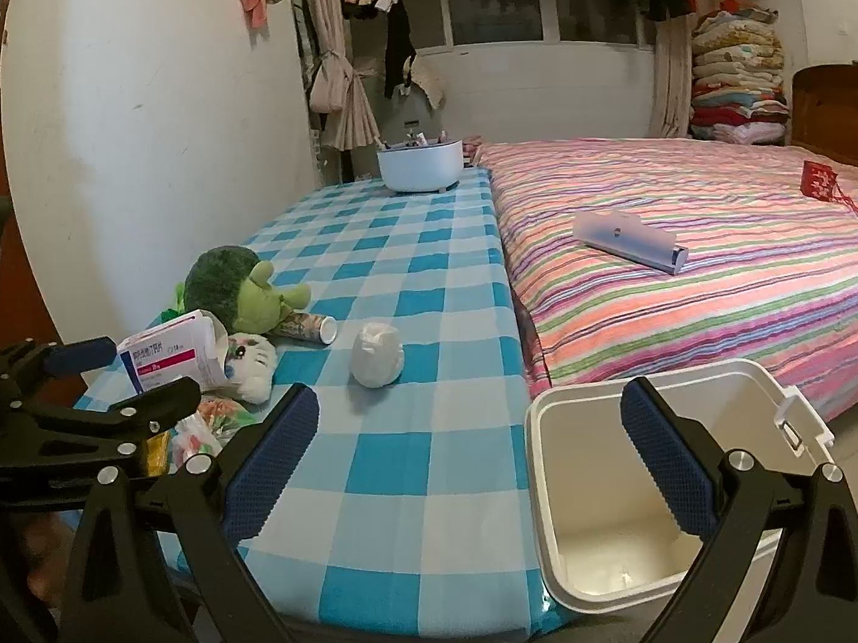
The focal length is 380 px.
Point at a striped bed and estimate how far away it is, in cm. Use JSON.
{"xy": [747, 252], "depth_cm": 43.8}
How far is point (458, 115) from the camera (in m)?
2.612
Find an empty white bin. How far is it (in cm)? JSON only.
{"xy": [605, 494], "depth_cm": 29.9}
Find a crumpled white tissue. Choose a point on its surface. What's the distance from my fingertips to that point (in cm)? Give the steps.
Where the fingertips would meet: pixel (471, 381), depth ≈ 12.9 cm
Crumpled white tissue: pixel (378, 355), depth ≈ 26.8 cm
Ahead = object depth - fingertip depth = 26.8 - 12.9 = 13.9 cm
Right of the fingertips ≈ -6.7 cm
Down from the fingertips ≈ 2.1 cm
Straight-line distance = sqrt(ahead^2 + right^2 + down^2) = sqrt(13.9^2 + (-6.7)^2 + 2.1^2) = 15.6 cm
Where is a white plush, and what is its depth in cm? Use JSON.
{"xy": [252, 363], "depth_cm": 28.5}
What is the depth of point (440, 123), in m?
2.509
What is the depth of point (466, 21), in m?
2.328
